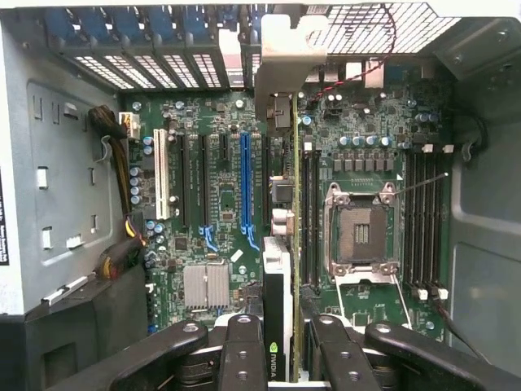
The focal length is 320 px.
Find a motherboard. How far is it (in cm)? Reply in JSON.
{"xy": [212, 181], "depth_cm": 31.9}
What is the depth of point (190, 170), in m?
0.317
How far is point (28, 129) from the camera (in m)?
0.187
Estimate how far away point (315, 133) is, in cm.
31.6
